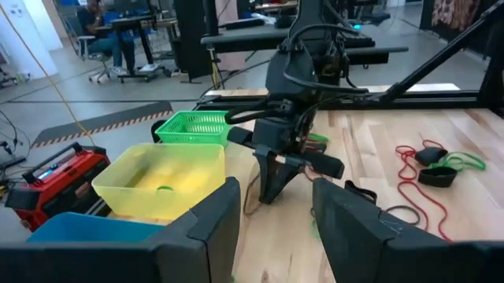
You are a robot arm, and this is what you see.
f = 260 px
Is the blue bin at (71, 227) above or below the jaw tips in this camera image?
below
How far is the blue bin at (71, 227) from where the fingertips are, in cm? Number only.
35.2
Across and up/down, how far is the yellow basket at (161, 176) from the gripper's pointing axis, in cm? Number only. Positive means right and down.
[-18.9, 17.1]
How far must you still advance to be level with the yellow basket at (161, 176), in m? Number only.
0.343
